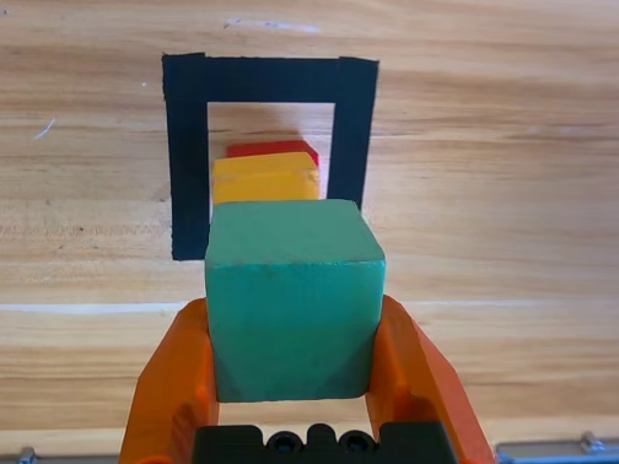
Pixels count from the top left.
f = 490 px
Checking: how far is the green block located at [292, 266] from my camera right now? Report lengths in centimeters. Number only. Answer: 10.2
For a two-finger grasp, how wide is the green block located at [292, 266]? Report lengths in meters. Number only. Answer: 0.038
